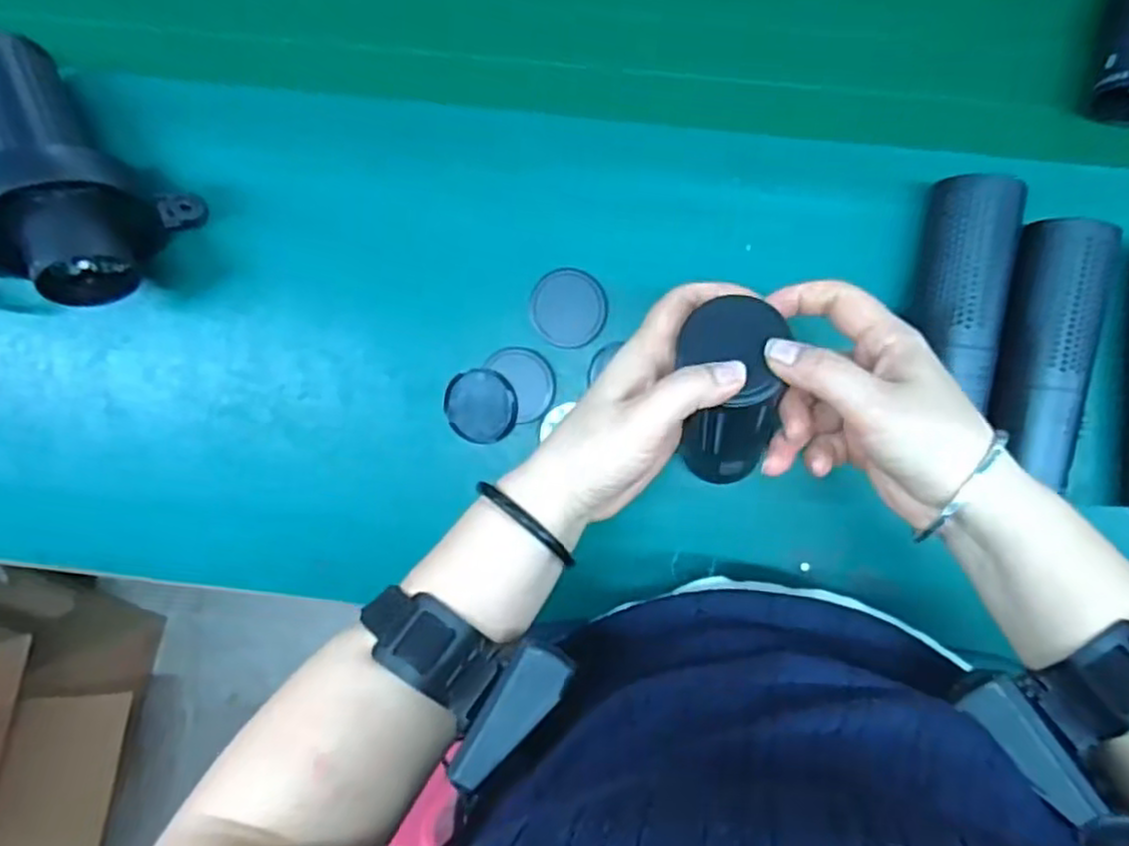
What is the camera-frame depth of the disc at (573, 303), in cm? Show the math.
Edges: (569, 267), (569, 349)
Real size across the line of sight ≈ 5.5 cm
Size in the image = 349 − 267 = 82 px
Focal length ≈ 750 px
Distance = focal length × real size ÷ size in the image = 750 × 5.5 ÷ 82 = 50.3 cm
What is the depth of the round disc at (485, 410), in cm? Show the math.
Edges: (480, 366), (480, 445)
Real size across the line of sight ≈ 5.4 cm
Size in the image = 445 − 366 = 79 px
Distance = focal length × real size ÷ size in the image = 750 × 5.4 ÷ 79 = 51.3 cm
